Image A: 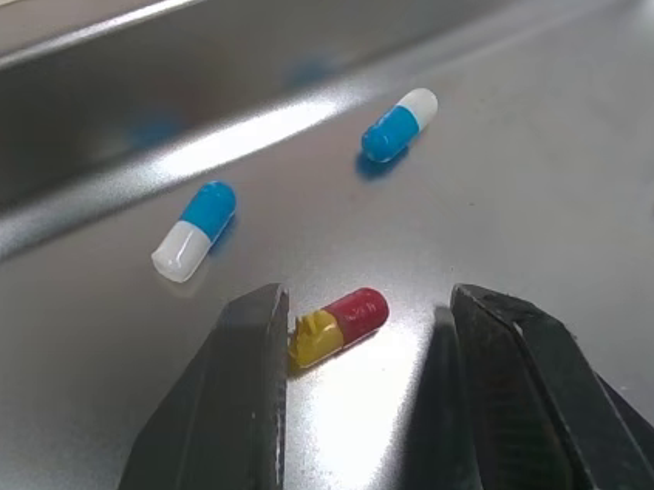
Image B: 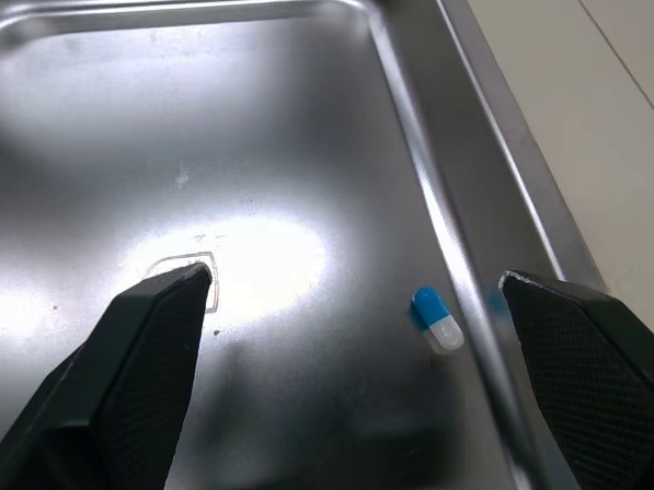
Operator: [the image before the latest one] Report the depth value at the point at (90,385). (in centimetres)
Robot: Depth: 9.9 cm.
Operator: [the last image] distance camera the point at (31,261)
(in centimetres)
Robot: Approximately 12.3 cm.
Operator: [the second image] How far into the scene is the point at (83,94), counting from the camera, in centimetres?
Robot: Roughly 15.4 cm.
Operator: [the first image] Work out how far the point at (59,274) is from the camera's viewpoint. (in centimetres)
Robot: Estimated at 10.6 cm.
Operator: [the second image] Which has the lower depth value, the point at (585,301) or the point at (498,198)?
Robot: I'd say the point at (585,301).
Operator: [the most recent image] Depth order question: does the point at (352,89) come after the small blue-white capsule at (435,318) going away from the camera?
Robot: Yes.
